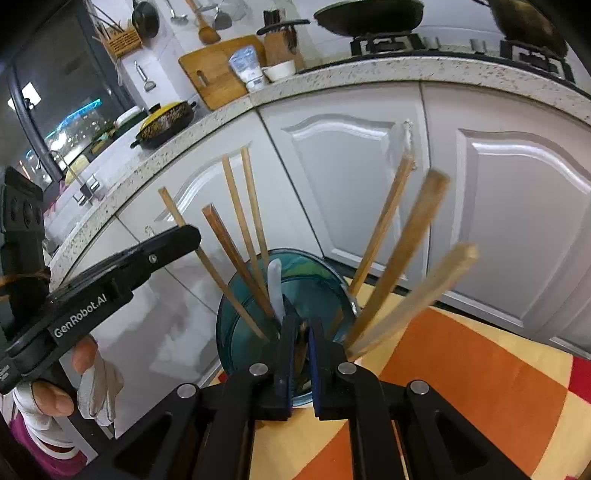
Q: From the camera, how far is the white utensil handle seen at (275, 283) (mm)? No need to be exact. Digits only.
A: 201
Q: Need depth of the spot at (290, 331) from the camera. I need it in mm. No need to be exact. Digits only.
A: 98
Q: Estimate how far from the lens the spot at (266, 96) is. I need it in mm. No need to be exact. Digits only.
A: 507
Q: How far is the white utensil handle seen at (275, 283) away from the spot at (217, 223) (mm)? No need to be exact. Digits only.
A: 72
Q: please estimate depth for the spot at (323, 424)
I need it in mm. No need to be exact. Digits only.
A: 195
Q: am i right that the spot at (344, 455) is further from camera than the spot at (465, 152)
True or false?
A: False
Q: So how far away from us is the spot at (217, 223) in this picture (mm)? No need to be exact. Digits only.
A: 183
Q: I'm wondering how far the spot at (398, 148) is from the spot at (290, 331). I need it in mm. No need to be exact. Digits only.
A: 452
